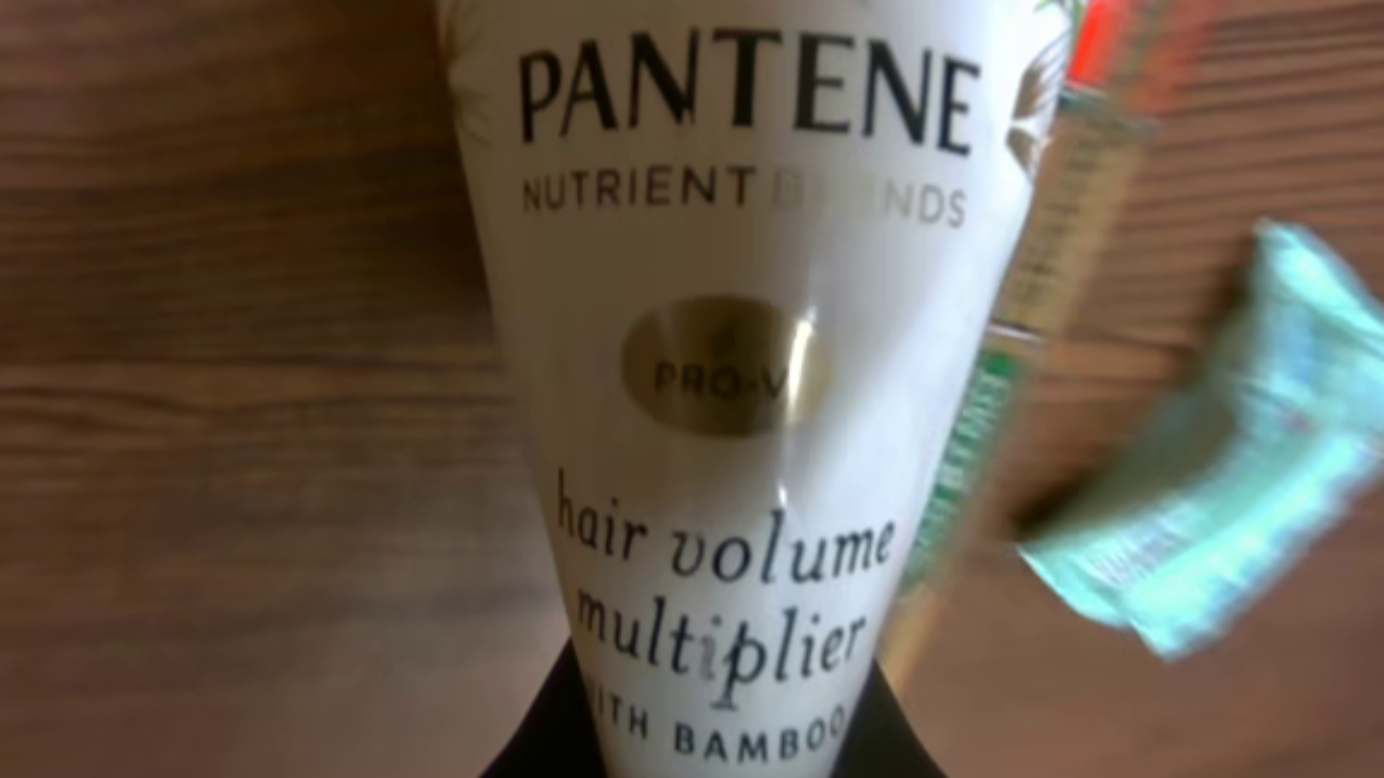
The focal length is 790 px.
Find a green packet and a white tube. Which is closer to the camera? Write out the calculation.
Green packet: pixel (1315, 393), depth ≈ 21.7 cm
White tube: pixel (754, 90), depth ≈ 4.0 cm
Depths: 4.0 < 21.7
Closer: white tube
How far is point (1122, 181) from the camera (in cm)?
21.6
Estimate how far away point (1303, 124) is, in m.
0.220
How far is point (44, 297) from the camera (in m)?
0.178
